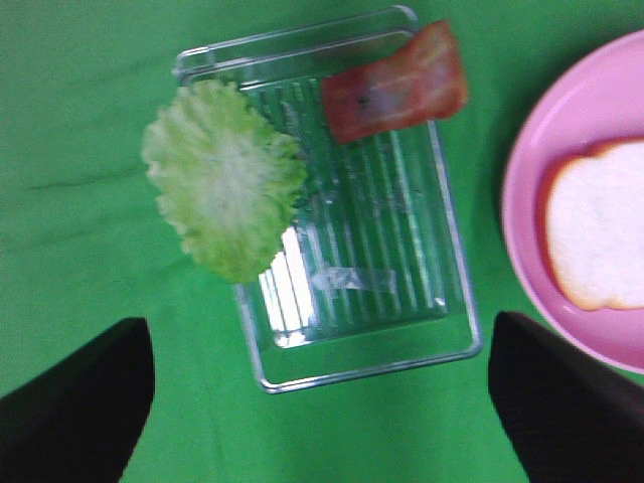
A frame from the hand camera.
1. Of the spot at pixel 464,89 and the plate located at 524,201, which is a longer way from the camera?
the plate located at 524,201
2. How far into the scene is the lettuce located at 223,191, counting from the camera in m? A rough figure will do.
about 0.28 metres
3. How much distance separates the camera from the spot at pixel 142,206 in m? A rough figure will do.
about 0.33 metres
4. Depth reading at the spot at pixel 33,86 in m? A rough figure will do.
about 0.32 metres
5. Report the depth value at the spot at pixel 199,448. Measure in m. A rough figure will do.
about 0.35 metres
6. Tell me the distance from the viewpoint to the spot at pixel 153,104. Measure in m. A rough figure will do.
about 0.32 metres
